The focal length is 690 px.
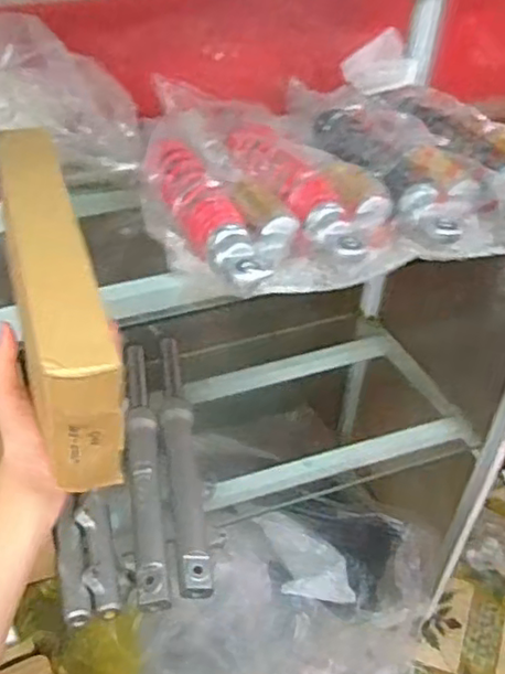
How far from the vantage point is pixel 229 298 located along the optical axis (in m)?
0.681

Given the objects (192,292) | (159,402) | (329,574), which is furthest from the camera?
(329,574)

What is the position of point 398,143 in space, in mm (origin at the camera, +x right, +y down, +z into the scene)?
(161, -211, 841)

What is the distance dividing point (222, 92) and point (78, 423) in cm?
68.1

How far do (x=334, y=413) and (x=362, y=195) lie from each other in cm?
72.1

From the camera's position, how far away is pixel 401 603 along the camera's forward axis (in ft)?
3.645

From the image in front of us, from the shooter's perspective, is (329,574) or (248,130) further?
(329,574)

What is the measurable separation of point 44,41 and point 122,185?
16.8 cm

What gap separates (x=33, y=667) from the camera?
0.793 meters

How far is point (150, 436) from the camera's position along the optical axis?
3.185 feet

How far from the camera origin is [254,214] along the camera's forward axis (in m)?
0.753

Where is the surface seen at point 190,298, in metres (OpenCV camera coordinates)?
(-0.063, -0.035, 0.690)

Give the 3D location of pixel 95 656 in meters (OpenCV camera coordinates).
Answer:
(-0.233, 0.473, 0.944)

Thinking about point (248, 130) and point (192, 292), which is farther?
point (248, 130)

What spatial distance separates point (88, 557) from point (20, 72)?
0.564 metres

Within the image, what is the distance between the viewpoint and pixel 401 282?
50.77 inches

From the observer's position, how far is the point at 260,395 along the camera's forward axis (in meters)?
1.309

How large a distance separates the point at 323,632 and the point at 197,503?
1.316ft

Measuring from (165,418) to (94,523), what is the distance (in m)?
0.214

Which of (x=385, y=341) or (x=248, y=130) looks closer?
(x=248, y=130)

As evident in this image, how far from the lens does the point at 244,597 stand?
42.32 inches

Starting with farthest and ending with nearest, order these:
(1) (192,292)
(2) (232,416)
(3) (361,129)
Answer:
(2) (232,416) > (3) (361,129) > (1) (192,292)

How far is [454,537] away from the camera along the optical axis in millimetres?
1123
